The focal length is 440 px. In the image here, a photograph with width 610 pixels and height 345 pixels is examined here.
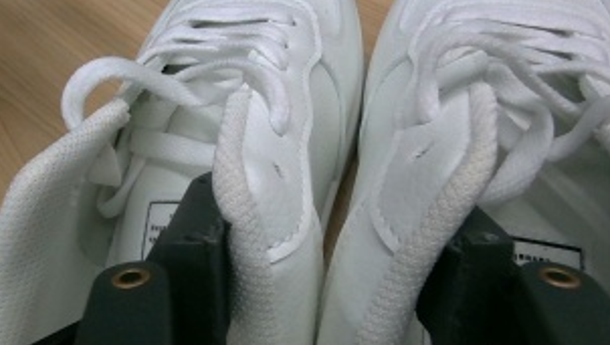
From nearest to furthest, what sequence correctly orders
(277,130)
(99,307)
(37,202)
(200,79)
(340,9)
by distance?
(99,307) → (37,202) → (277,130) → (200,79) → (340,9)

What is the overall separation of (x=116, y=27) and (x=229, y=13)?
0.134 m

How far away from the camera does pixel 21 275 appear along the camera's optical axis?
8.6 centimetres

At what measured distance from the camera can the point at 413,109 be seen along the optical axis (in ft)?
0.384

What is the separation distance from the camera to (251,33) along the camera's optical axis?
0.150 m

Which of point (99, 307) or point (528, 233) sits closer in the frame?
point (99, 307)

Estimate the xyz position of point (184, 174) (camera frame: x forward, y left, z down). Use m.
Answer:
(0.127, 0.035, 0.001)

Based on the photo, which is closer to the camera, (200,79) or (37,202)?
(37,202)

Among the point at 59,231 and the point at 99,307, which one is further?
the point at 59,231

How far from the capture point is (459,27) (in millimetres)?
146

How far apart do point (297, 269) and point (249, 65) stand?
0.209ft

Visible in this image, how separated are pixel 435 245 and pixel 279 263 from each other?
30 millimetres

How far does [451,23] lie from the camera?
15.1 centimetres

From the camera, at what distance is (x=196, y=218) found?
3.17 inches

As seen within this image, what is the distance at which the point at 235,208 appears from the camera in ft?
0.283

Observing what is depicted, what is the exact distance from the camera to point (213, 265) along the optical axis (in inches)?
2.89

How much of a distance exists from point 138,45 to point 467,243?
0.232 metres

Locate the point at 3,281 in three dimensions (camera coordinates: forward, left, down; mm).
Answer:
(84, 61, 22)

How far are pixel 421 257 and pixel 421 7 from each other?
11.9cm

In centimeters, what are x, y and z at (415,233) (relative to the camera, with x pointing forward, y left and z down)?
(8.1, -2.0, 1.1)

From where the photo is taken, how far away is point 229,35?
0.495 ft

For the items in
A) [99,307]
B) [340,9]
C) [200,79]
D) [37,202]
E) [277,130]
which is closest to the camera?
[99,307]

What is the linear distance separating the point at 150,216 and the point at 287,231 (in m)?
0.056
